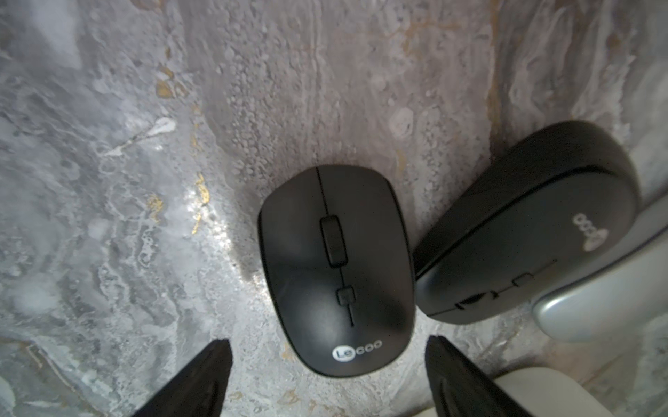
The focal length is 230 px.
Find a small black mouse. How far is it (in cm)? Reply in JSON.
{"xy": [337, 262], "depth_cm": 8.4}
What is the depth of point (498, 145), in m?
0.098
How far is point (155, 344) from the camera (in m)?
0.121
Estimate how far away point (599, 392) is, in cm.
19.9
